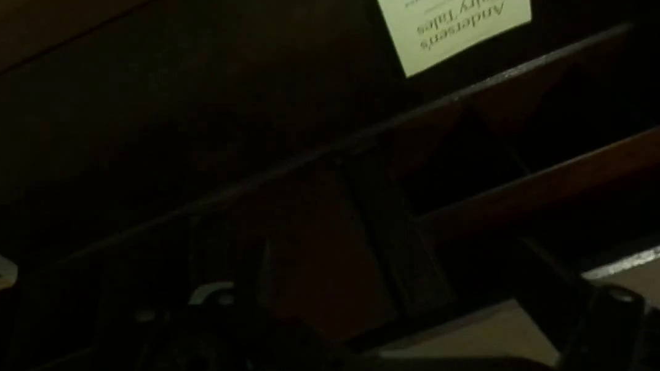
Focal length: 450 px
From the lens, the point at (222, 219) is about 20.8 inches away.
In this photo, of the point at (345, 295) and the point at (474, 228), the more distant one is the point at (474, 228).
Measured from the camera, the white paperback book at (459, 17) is 16.9 inches away.
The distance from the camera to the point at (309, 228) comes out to 18.5 inches.
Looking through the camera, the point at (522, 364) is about 3.7 inches away.
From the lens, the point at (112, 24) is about 15.1 inches away.
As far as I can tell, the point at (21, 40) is 14.8 inches from the camera.
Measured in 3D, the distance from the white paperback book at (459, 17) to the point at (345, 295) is 10.9 inches.
